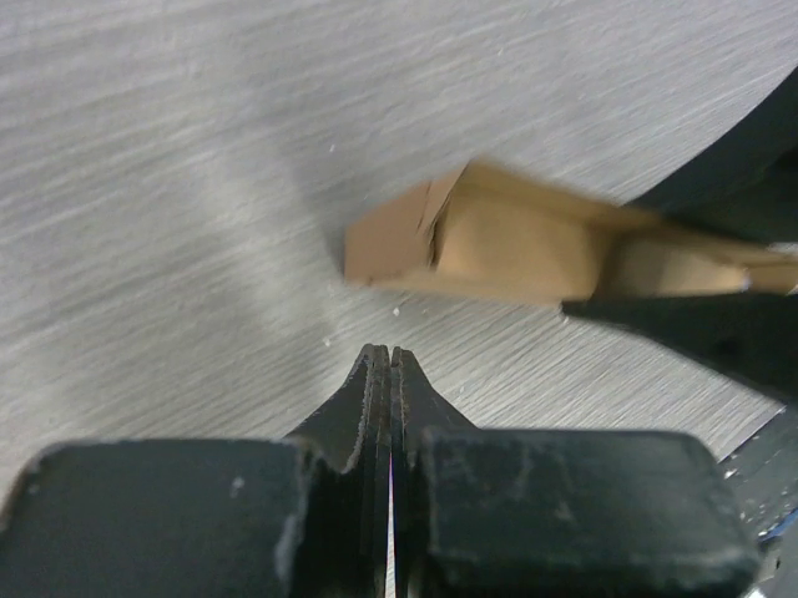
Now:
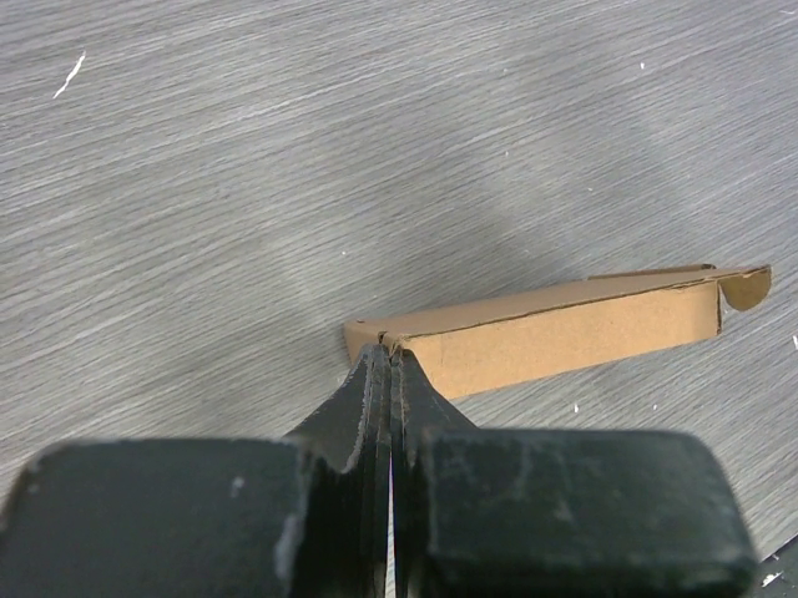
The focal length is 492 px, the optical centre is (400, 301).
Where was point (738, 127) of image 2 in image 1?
[719, 44]
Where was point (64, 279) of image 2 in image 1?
[1, 162]
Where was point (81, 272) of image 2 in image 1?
[23, 154]
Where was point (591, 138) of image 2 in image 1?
[583, 43]
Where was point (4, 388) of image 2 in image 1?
out of view
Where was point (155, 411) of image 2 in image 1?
[125, 319]
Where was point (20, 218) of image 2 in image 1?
out of view
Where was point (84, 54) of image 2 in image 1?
out of view
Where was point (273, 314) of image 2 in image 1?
[257, 213]
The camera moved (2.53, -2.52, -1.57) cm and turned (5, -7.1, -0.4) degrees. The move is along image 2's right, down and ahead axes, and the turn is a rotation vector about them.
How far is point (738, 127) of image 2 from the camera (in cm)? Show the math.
In image 1: (719, 44)
Lens distortion: small
With the camera's turn undone = (719, 44) rotated by (-5, 7.1, 0.4) degrees = (799, 78)
Disparity in x = 799 - 738 = 61 px
Pixels from centre = 799 - 400 = 399 px
Depth = (focal length · move right - pixels from centre · move ahead) / disparity = (492 · 2.53 - 399 · (-1.57)) / 61 = (1244.76 - (-626.43)) / 61 = 1871.19 / 61 = 30.7 cm
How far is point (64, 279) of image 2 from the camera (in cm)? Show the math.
In image 1: (1, 162)
Lens distortion: small
With the camera's turn undone = (1, 162) rotated by (-5, 7.1, 0.4) degrees = (100, 215)
Disparity in y = 215 - 279 = -64 px
Pixels from centre = 215 - 301 = -86 px
Depth = (focal length · move down - pixels from centre · move ahead) / disparity = (492 · (-2.52) - (-86) · (-1.57)) / (-64) = (-1239.84 - 135.02) / (-64) = -1374.86 / (-64) = 21.5 cm
